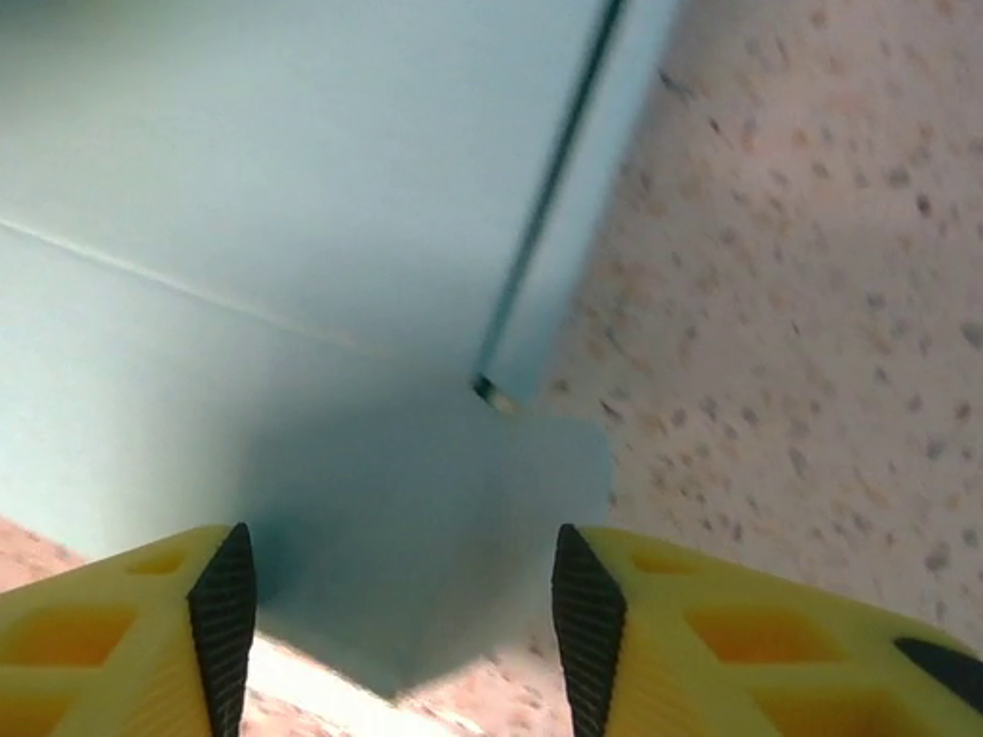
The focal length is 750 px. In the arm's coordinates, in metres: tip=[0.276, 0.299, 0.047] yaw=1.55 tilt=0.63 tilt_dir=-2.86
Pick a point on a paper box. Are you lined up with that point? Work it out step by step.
Paper box: at (410, 511)
Going straight down, the gripper lands at: (409, 559)
Error right in the image: about 0.001 m
Error up in the image: about 0.006 m
Image right, in the arm's axes = (cos(yaw), sin(yaw)) = (cos(1.55), sin(1.55)) = (0.021, 1.000)
Image up, in the arm's axes = (-sin(yaw), cos(yaw)) = (-1.000, 0.021)
Move = error right * image right + error up * image up = 0.001 * (0.021, 1.000) + 0.006 * (-1.000, 0.021) = (-0.006, 0.001) m
New position = tip + move = (0.276, 0.299) + (-0.006, 0.001) = (0.270, 0.300) m
Length of the move = sqrt((-0.006)^2 + 0.001^2) = 0.006 m
Lined up (within 0.02 m)? 0.006 < 0.02, so yes
